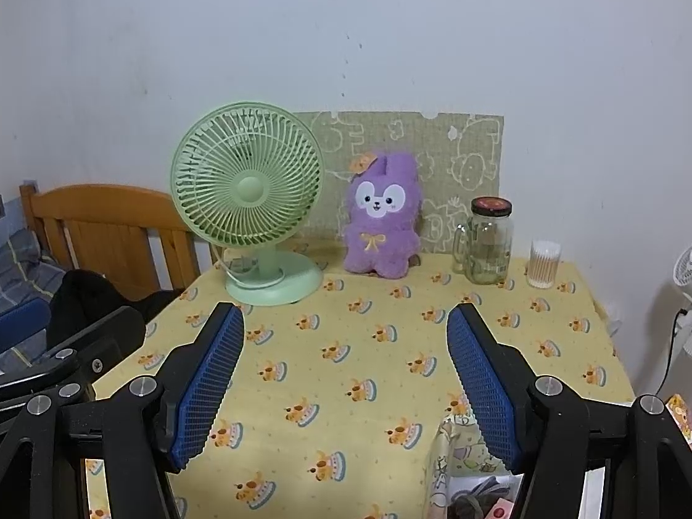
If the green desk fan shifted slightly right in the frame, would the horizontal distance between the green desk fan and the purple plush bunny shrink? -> yes
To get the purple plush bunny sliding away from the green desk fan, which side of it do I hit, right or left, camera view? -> left
